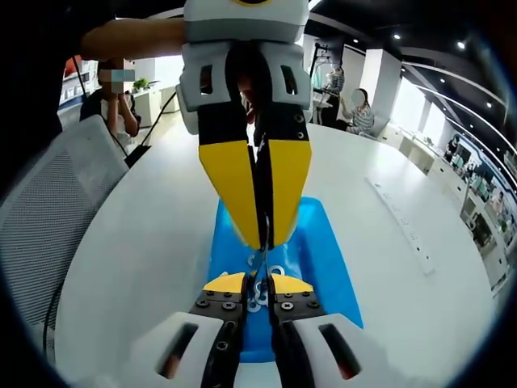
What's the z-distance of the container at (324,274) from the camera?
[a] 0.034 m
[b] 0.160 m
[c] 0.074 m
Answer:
[b]
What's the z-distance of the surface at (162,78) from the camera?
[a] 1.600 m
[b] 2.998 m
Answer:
[b]
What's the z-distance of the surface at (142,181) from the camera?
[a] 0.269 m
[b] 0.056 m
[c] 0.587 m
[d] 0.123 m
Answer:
[a]
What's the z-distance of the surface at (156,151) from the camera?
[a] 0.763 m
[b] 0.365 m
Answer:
[b]
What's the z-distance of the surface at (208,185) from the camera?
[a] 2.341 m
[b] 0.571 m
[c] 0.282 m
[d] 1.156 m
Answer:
[c]
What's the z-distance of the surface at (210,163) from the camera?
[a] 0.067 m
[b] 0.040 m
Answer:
[a]
